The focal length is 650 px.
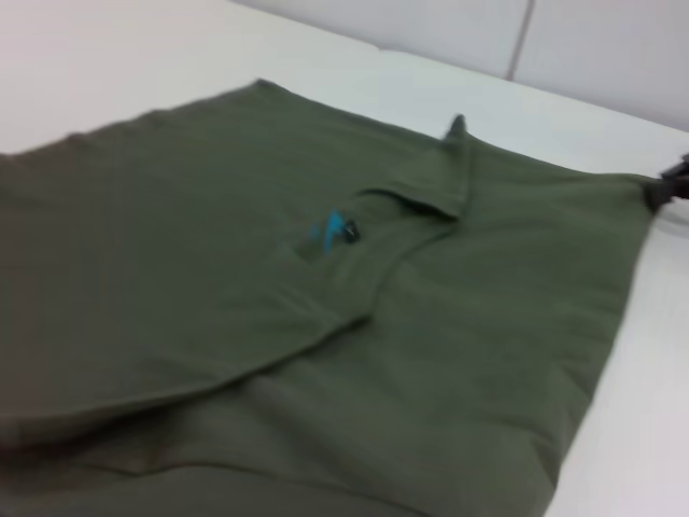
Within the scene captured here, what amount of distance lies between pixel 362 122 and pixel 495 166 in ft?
0.432

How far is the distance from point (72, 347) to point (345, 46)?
0.679m

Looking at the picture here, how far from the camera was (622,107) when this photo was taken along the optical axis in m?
0.813

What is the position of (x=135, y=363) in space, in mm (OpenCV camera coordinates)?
(-96, 48, 315)

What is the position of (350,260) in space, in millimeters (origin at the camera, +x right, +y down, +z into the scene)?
(9, -1, 416)

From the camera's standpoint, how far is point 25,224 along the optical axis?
39.8 cm

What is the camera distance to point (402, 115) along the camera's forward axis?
68.0 centimetres

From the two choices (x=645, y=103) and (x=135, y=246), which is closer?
(x=135, y=246)

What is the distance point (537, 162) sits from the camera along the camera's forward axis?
605 millimetres

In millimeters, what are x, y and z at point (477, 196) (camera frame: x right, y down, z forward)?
(111, -52, 520)

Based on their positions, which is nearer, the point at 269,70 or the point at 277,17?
the point at 269,70

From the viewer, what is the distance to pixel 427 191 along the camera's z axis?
0.510 metres

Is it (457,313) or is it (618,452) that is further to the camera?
(457,313)

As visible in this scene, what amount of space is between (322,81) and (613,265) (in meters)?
0.412

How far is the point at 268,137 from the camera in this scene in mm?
567

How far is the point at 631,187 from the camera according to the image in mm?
573

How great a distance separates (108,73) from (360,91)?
264 mm

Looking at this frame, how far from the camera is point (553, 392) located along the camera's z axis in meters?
0.339

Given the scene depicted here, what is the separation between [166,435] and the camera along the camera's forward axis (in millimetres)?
292

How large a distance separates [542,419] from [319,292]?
0.139m

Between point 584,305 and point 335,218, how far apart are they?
0.172 m

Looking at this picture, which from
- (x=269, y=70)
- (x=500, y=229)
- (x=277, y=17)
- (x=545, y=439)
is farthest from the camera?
(x=277, y=17)

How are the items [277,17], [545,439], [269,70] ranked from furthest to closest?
[277,17] → [269,70] → [545,439]
